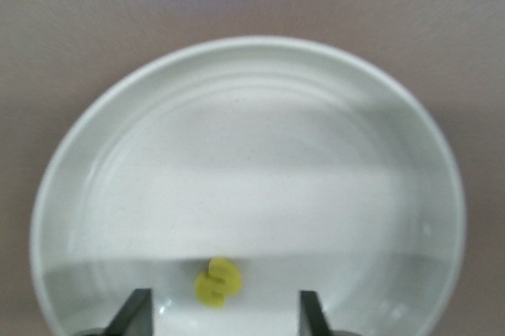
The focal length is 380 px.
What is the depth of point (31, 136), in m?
0.174
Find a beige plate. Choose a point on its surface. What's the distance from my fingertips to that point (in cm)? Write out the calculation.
Where the fingertips would meet: pixel (227, 309), depth ≈ 16.4 cm
Beige plate: pixel (406, 141), depth ≈ 17.6 cm
Ahead = object depth - fingertip depth = 17.6 - 16.4 = 1.2 cm
Right of the fingertips ≈ 8.3 cm
Down from the fingertips ≈ -7.4 cm
Total distance = √(ahead² + right² + down²) = √(1.2² + 8.3² + (-7.4)²) = 11.2 cm
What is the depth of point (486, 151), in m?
0.199
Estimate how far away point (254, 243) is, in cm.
19.4
